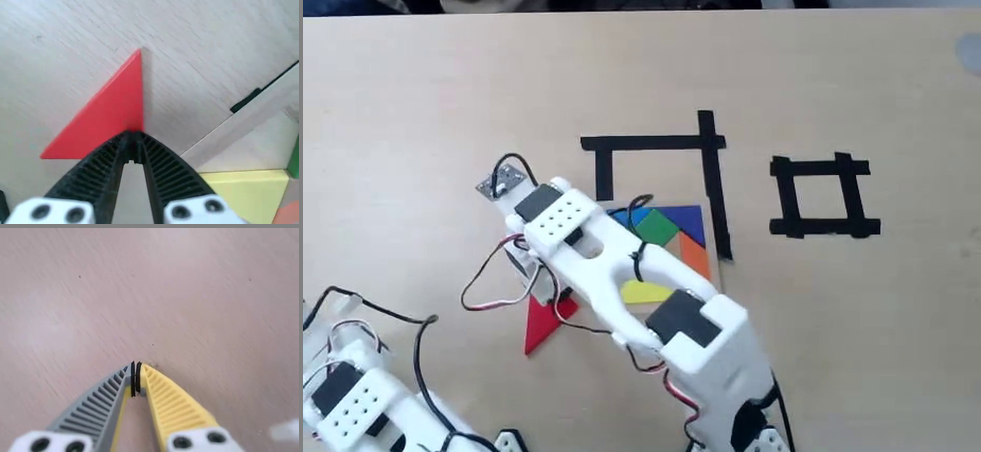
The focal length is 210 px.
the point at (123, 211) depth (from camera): 7.0 in.
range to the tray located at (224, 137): 5.0 in.
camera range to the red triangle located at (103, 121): 5.0 in.
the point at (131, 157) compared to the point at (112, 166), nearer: The point at (112, 166).
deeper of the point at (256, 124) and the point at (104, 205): The point at (256, 124).
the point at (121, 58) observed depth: 4.3 in.
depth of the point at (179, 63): 4.3 in.
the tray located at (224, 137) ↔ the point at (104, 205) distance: 3.2 in.
